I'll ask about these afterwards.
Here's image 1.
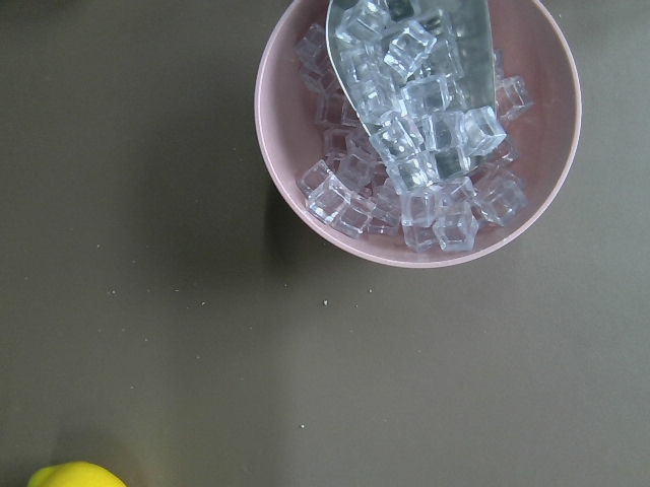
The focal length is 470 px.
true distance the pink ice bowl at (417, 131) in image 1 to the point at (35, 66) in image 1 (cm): 32
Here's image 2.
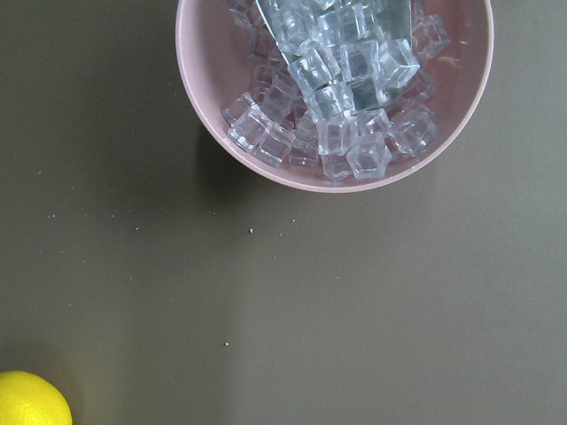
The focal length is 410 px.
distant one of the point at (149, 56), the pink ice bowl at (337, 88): point at (149, 56)
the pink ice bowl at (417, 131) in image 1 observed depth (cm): 29
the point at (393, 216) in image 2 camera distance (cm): 35
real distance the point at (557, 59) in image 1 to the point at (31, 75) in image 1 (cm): 40
